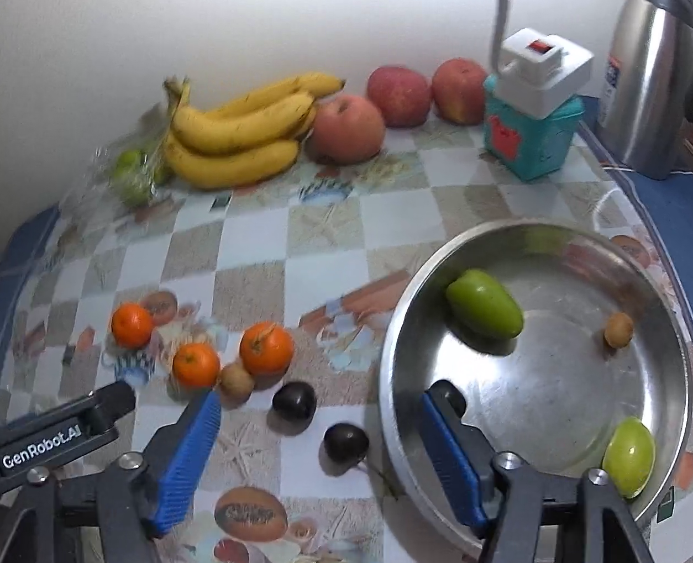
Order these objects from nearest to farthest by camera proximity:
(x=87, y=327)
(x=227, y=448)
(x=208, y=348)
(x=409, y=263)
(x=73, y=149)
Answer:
1. (x=227, y=448)
2. (x=208, y=348)
3. (x=409, y=263)
4. (x=87, y=327)
5. (x=73, y=149)

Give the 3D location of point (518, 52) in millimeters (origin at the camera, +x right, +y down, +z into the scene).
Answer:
(127, -166, 179)

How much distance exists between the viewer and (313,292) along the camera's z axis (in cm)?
26.1

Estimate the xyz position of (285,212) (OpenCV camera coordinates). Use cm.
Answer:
(-5.6, -6.5, 31.1)

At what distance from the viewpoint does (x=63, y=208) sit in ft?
1.142

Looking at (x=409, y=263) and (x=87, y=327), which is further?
(x=87, y=327)

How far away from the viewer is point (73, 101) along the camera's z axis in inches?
13.55

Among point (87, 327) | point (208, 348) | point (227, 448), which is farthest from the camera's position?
point (87, 327)

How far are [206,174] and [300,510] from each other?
0.334 meters

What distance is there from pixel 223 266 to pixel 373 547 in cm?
25.5

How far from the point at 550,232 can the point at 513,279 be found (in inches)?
1.88

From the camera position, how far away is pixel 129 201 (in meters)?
0.362

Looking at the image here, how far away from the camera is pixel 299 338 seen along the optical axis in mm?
244

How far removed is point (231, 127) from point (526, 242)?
0.967 feet

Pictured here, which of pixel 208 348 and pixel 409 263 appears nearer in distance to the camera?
pixel 208 348

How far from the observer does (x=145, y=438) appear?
21.6cm

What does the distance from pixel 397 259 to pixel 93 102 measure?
504mm

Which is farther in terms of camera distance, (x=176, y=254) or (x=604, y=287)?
(x=176, y=254)

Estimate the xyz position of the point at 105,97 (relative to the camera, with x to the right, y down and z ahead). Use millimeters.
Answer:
(-349, -288, 357)

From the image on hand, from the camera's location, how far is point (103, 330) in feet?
0.928

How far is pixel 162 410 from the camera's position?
0.229 metres

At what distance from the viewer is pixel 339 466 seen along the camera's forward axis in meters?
0.192

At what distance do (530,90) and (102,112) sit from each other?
553mm
